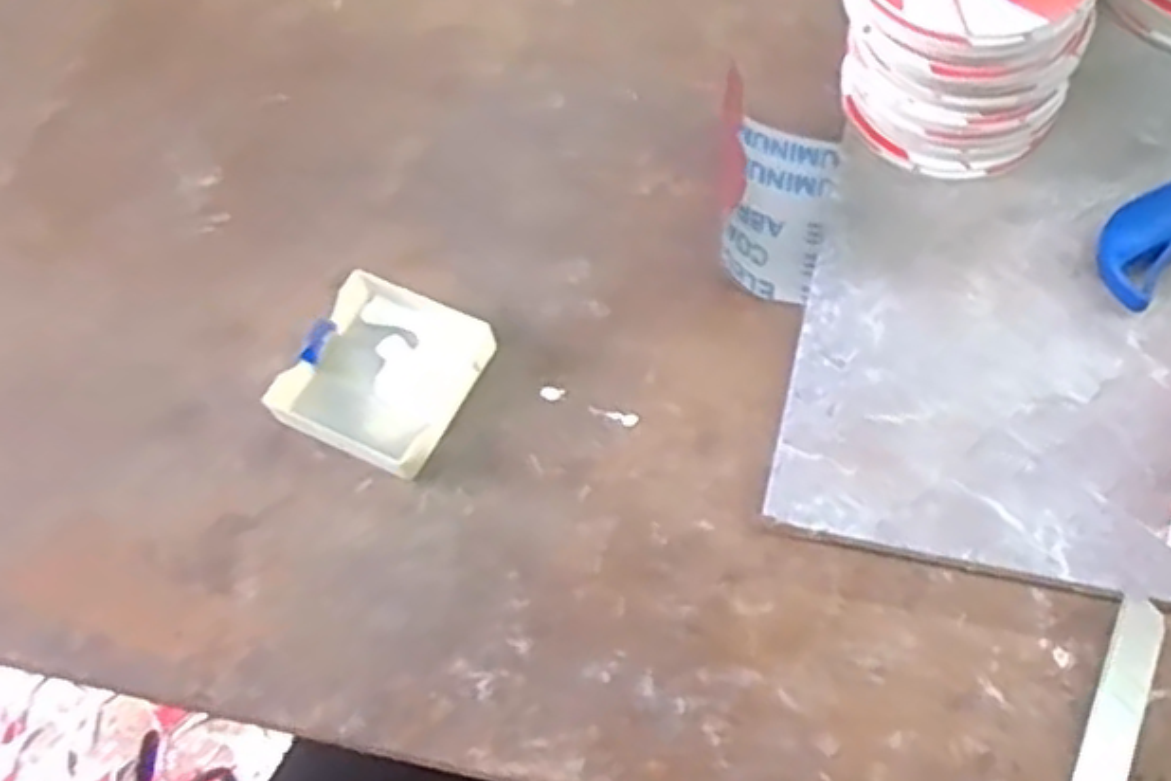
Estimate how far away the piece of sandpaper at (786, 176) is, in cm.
51.9
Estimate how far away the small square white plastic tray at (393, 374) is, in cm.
47.5
